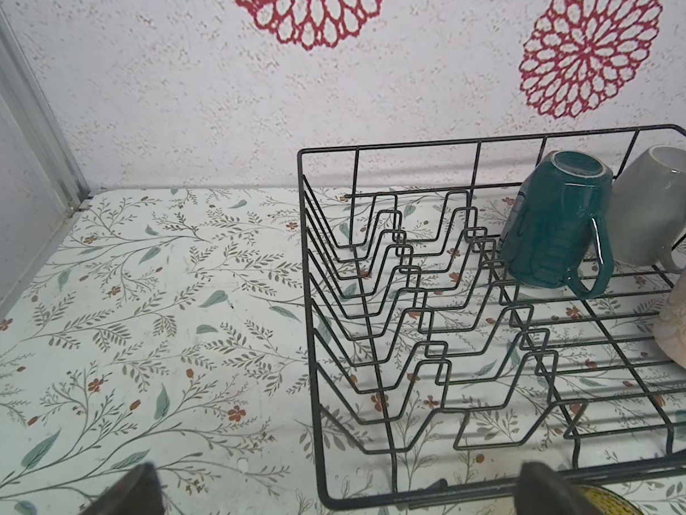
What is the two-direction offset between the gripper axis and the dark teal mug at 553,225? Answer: right: 19.0 cm, down: 3.8 cm
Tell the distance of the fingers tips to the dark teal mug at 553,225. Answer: 33.1 cm
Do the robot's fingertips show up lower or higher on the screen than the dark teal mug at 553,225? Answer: lower
